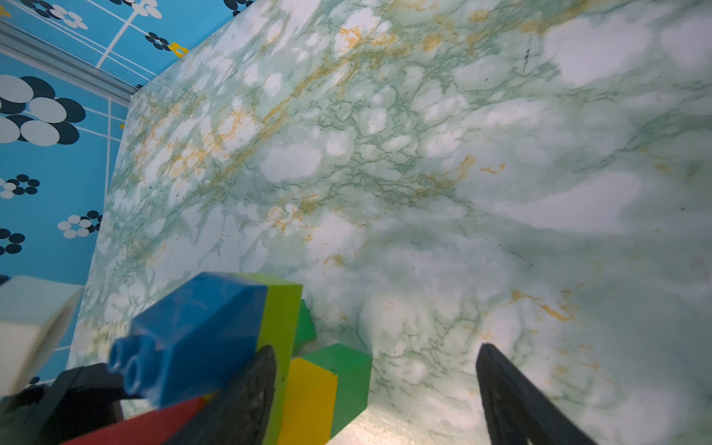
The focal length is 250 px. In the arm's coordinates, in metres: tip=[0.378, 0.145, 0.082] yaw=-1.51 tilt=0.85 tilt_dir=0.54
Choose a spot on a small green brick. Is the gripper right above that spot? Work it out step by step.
Small green brick: pixel (357, 374)
Going straight down, the gripper lands at: (423, 333)
Offset right in the picture: about -0.038 m
Offset up in the picture: about -0.023 m
Picture right, in the arm's axes = (cos(yaw), sin(yaw)) = (cos(-1.51), sin(-1.51)) = (0.061, -0.998)
Picture up, in the arm's axes = (-sin(yaw), cos(yaw)) = (0.998, 0.061)
Move = offset right * picture right + offset up * picture up = -0.038 * (0.061, -0.998) + (-0.023) * (0.998, 0.061) = (-0.025, 0.037) m
Target = tip + move = (0.378, 0.145) + (-0.025, 0.037) = (0.353, 0.182) m
Distance to move = sqrt((-0.025)^2 + 0.037^2) = 0.045 m
Lined up (within 0.02 m)? 0.045 >= 0.02, so no
